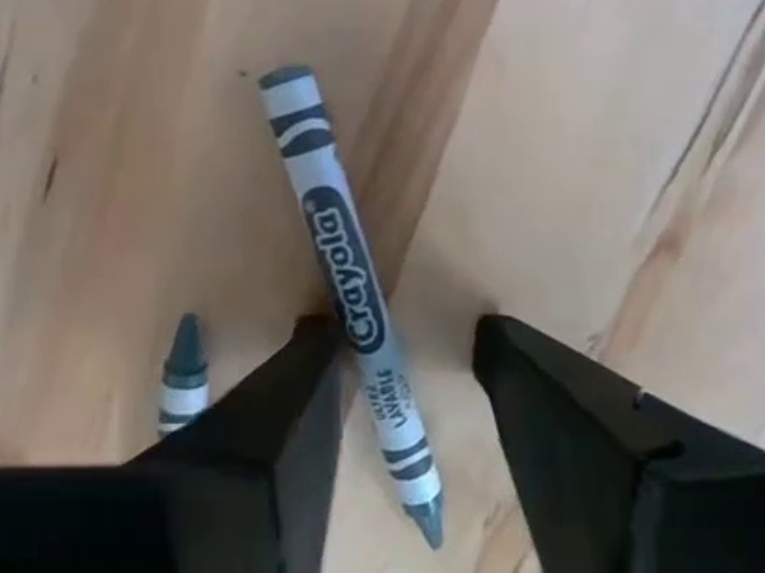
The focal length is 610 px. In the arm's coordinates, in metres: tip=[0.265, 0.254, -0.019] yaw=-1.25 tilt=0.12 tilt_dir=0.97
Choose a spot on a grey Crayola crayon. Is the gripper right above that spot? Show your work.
Grey Crayola crayon: pixel (349, 312)
Where the gripper would land: (428, 339)
Error right in the picture ≈ -0.012 m
Error up in the picture ≈ 0.011 m
Picture right, in the arm's axes = (cos(yaw), sin(yaw)) = (cos(-1.25), sin(-1.25)) = (0.315, -0.949)
Picture up, in the arm's axes = (-sin(yaw), cos(yaw)) = (0.949, 0.315)
Move = error right * picture right + error up * picture up = -0.012 * (0.315, -0.949) + 0.011 * (0.949, 0.315) = (0.007, 0.015) m
New position = tip + move = (0.265, 0.254) + (0.007, 0.015) = (0.272, 0.269) m
Length of the move = sqrt(0.007^2 + 0.015^2) = 0.017 m
Lined up (within 0.02 m)? 0.017 < 0.02, so yes
